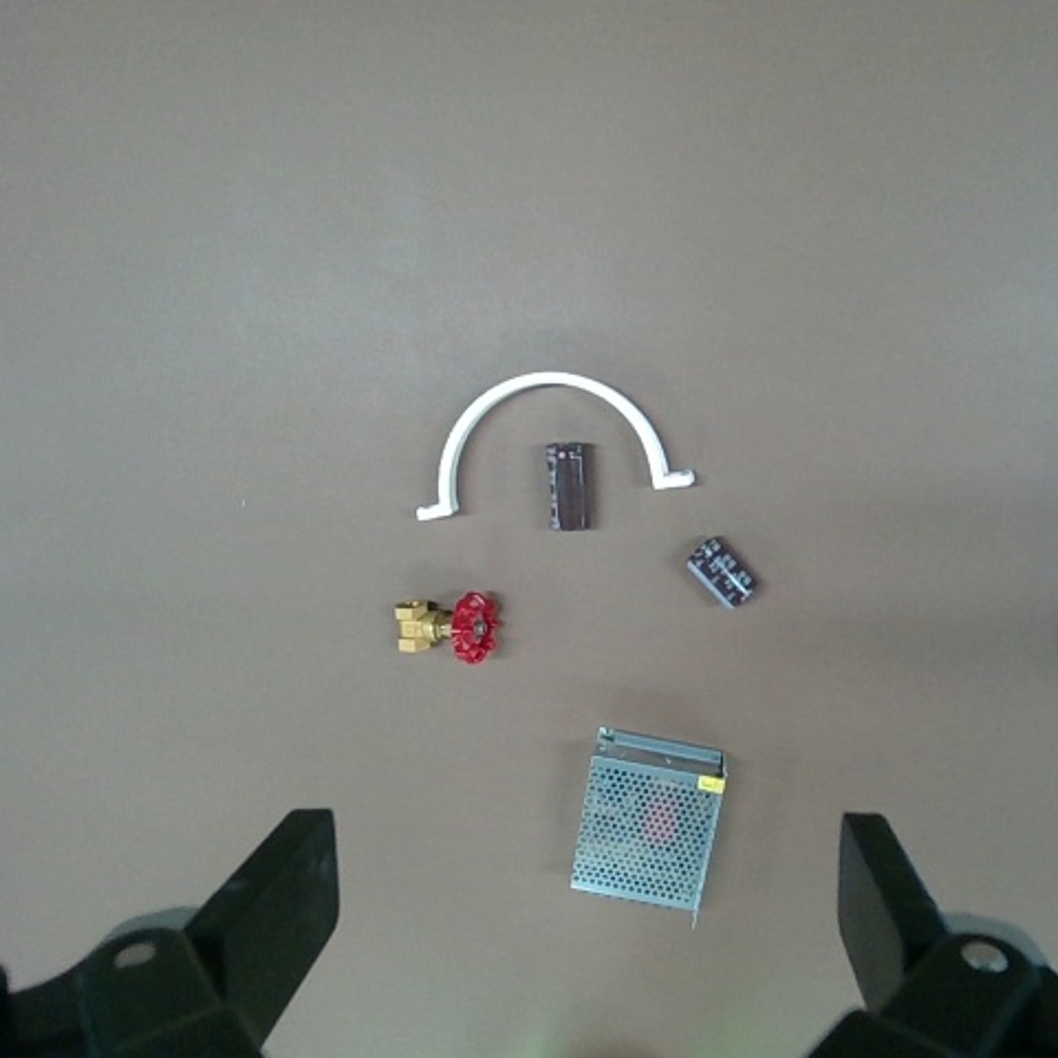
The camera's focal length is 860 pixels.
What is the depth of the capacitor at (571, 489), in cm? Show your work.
Actual size ~ 6.1 cm
Edge pixels: (568, 444), (574, 530)
Size in the image = sqrt((574 - 568)**2 + (530 - 444)**2) = 86 px
Depth = focal length * actual size / size in the image = 860 * 6.1 / 86 = 61.0 cm
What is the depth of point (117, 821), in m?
0.700
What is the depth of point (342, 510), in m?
0.643
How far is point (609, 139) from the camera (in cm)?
58.7
